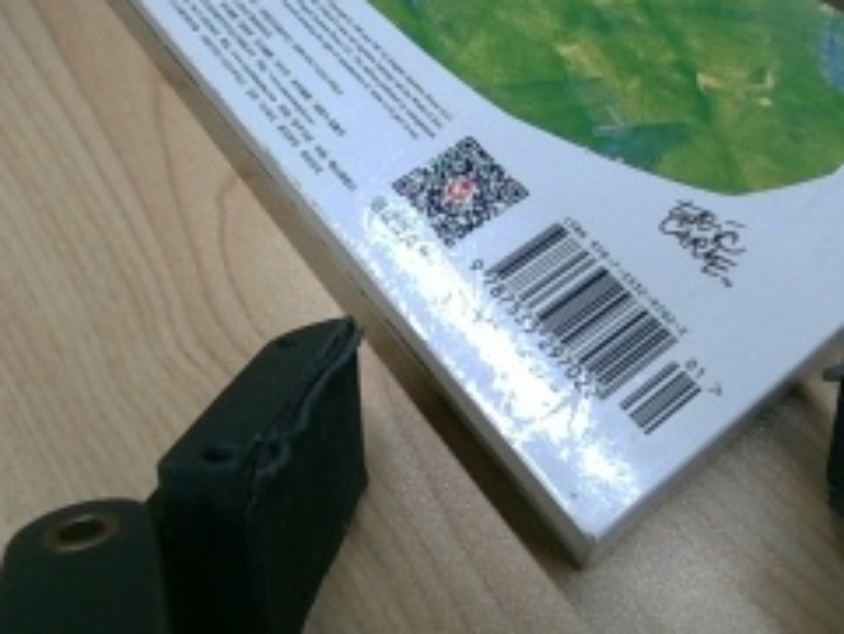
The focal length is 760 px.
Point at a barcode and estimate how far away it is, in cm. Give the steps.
Location: (562, 288)
Edges: (519, 250), (638, 369)
Size in pixels = sqrt((638 - 519)^2 + (369 - 250)^2) = 168 px
Physical size: about 2.3 cm
Distance from the camera = focal length * physical size / size in pixels = 760 * 2.3 / 168 = 10.4 cm
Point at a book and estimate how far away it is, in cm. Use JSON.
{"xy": [628, 124], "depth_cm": 11.6}
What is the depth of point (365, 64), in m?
0.123
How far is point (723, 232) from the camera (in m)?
0.108
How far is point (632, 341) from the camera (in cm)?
10.1
